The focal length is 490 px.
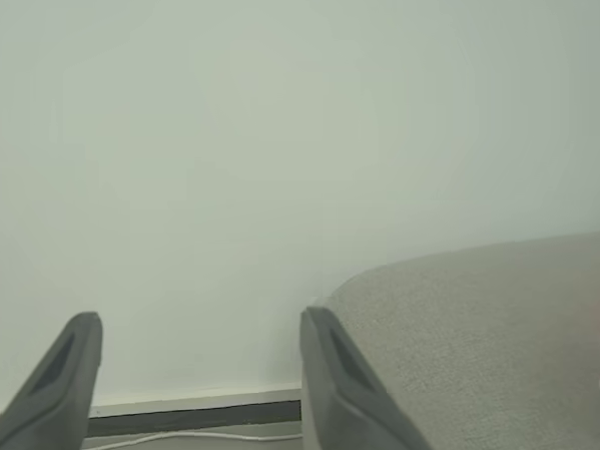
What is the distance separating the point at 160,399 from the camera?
0.740 meters

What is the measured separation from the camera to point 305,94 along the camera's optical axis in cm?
58.3

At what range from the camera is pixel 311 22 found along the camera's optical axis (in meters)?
0.554

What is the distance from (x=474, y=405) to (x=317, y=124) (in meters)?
0.369

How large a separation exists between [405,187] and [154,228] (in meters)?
0.314

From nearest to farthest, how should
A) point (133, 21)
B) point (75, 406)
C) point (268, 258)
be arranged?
point (75, 406), point (133, 21), point (268, 258)

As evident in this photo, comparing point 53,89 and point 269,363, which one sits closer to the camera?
point 53,89

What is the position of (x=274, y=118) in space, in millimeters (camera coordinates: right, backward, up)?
(-31, -589, 121)

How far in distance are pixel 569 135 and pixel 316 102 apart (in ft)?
0.981

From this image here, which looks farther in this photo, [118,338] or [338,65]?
[118,338]

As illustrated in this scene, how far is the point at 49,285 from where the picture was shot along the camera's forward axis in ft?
2.063

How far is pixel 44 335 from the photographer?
65.9 centimetres

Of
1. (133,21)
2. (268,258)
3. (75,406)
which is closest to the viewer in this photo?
(75,406)

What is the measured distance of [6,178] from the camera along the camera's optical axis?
560 millimetres

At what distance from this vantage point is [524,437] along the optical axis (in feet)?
0.965

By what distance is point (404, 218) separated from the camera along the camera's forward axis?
67.0 cm

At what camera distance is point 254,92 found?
0.573 m

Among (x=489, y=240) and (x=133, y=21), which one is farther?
(x=489, y=240)

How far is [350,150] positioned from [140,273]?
30.8 centimetres

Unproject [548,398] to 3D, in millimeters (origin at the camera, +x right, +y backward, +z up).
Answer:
(144, -315, -103)

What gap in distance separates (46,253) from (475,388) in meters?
0.526

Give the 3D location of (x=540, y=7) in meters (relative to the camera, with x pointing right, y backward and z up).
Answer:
(0.239, -0.587, 0.220)

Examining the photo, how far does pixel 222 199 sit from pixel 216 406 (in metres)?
0.341
